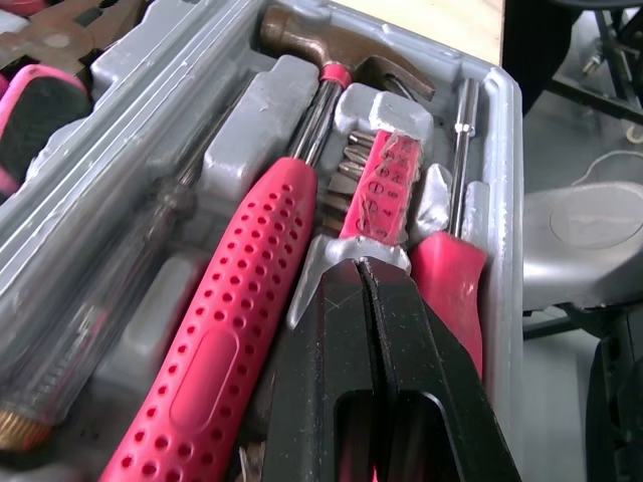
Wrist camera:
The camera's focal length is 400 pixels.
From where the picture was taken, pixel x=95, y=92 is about 12.2 centimeters away.
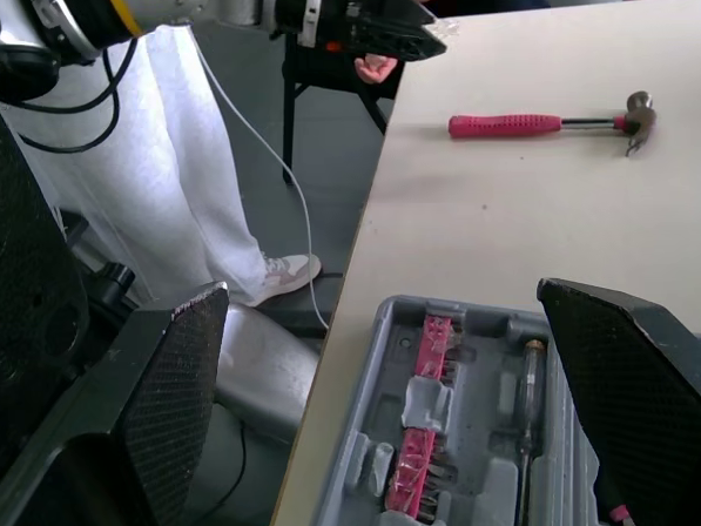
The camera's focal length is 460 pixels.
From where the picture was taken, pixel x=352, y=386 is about 31.2 centimeters away.
